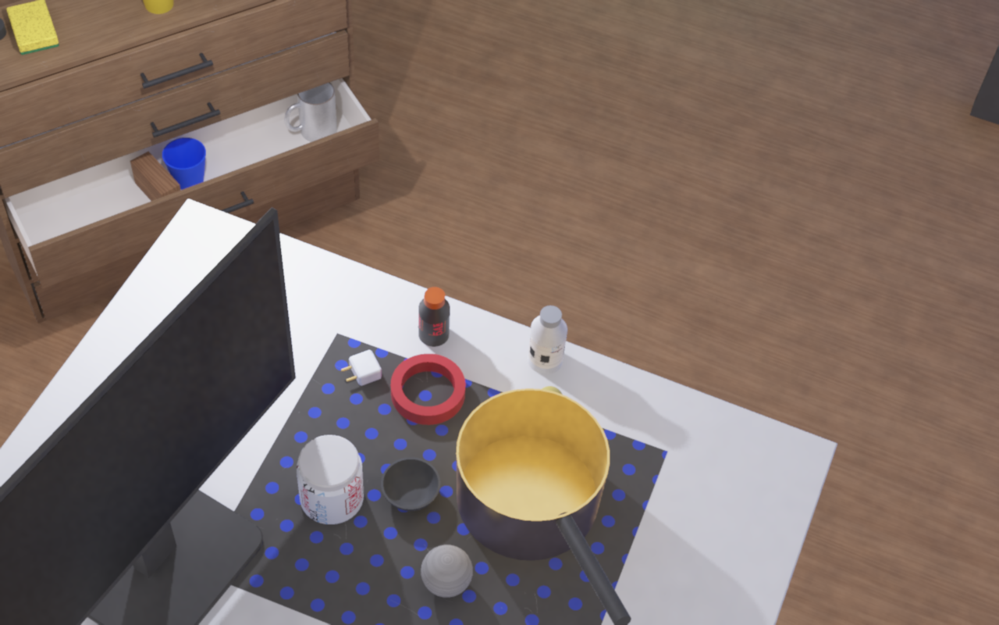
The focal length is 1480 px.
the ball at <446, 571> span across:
0.2 feet.
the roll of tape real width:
0.3 feet.
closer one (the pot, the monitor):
The monitor.
